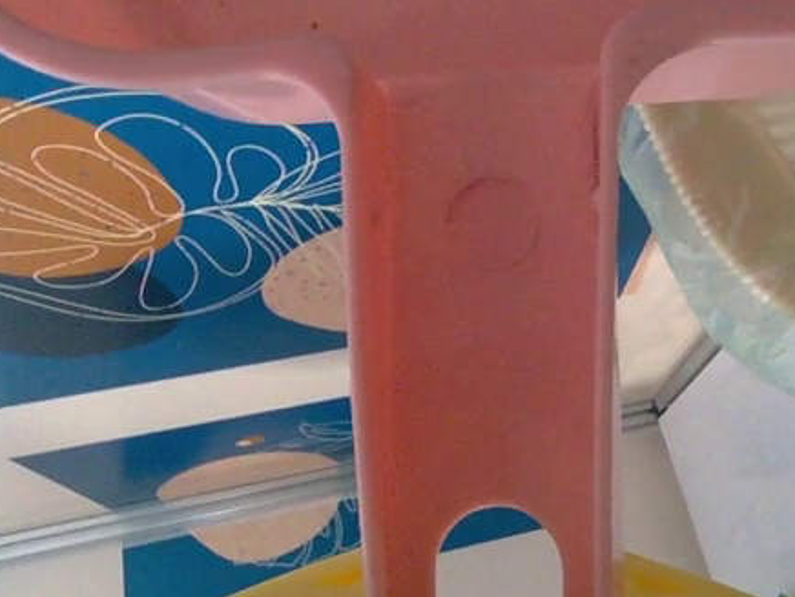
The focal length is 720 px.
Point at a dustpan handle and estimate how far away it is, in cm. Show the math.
Position in the image: (480, 192)
Opposite edges: (356, 421), (616, 413)
Size in pixels = sqrt((616 - 356)^2 + (421 - 413)^2) = 260 px
Real size: about 2.5 cm
Distance from the camera = focal length * real size / size in pixels = 720 * 2.5 / 260 = 6.9 cm
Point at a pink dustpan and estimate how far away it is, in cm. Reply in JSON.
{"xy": [474, 28], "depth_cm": 9.8}
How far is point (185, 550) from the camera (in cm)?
93.8
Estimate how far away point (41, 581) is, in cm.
90.8
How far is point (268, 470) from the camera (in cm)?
92.5
